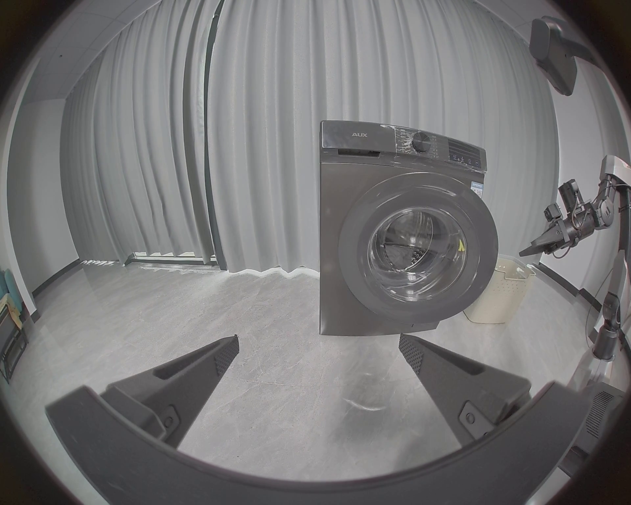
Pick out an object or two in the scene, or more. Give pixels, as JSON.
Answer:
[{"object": "basket", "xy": [498, 299]}, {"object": "machine", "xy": [400, 231]}]

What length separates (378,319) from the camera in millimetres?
673

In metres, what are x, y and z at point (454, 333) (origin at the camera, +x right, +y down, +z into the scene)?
(0.728, 0.422, 0.680)

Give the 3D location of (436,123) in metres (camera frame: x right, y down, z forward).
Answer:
(0.769, -0.811, 0.767)

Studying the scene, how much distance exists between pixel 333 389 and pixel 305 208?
952 mm

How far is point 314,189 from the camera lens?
991 mm

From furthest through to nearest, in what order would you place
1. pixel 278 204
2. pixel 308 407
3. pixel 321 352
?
pixel 278 204 → pixel 321 352 → pixel 308 407

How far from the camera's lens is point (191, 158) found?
92.5 cm

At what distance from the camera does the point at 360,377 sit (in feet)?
1.809

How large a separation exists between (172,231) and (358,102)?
5.766 feet

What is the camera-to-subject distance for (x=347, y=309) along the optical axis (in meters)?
0.659

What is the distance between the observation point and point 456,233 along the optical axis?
0.509 meters

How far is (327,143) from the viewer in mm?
419

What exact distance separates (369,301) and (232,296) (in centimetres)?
83.9

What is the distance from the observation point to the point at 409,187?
1.518 ft

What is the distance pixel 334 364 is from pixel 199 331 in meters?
0.686

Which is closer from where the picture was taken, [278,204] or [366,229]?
[366,229]
